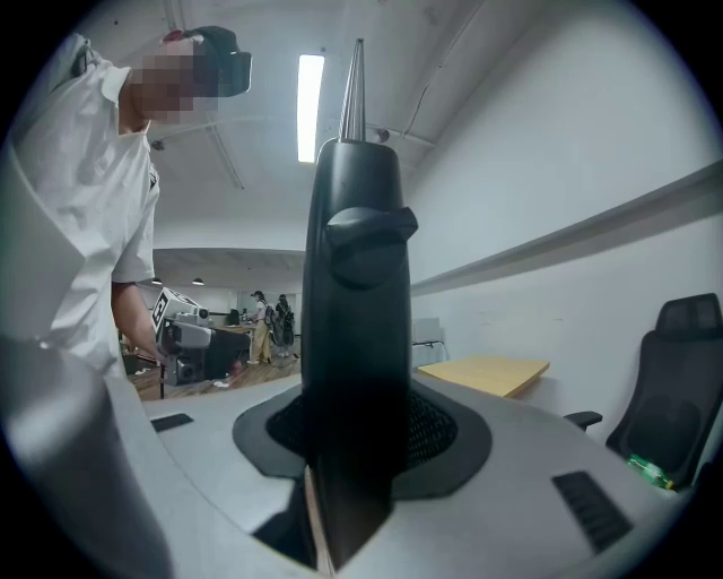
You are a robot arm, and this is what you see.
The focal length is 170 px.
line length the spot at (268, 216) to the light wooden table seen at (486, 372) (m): 3.86
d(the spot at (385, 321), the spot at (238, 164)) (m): 3.63
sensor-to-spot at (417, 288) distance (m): 2.55
